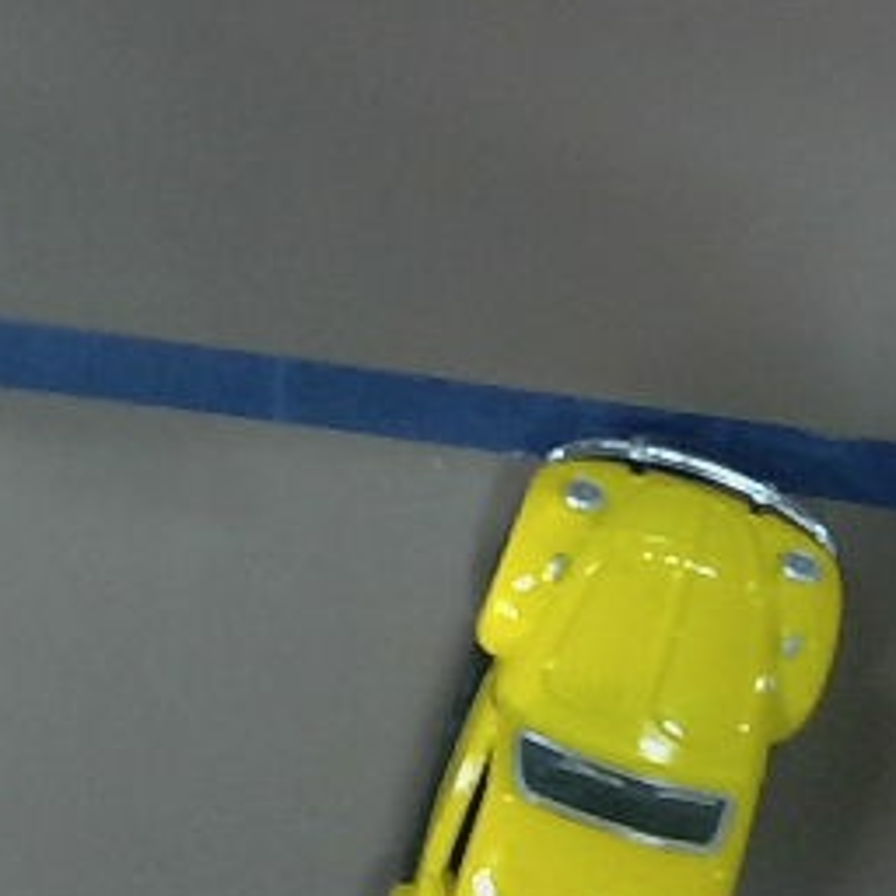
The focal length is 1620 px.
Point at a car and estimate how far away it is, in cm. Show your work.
Location: (659, 614)
Edges: (445, 771), (735, 874)
Size in pixels = sqrt((735 - 445)^2 + (874 - 771)^2) = 308 px
Physical size ≈ 4.1 cm
Depth = focal length * physical size / size in pixels = 1620 * 4.1 / 308 = 21.6 cm
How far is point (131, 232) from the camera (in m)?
0.231
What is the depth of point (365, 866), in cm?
24.4
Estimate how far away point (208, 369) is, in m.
0.233
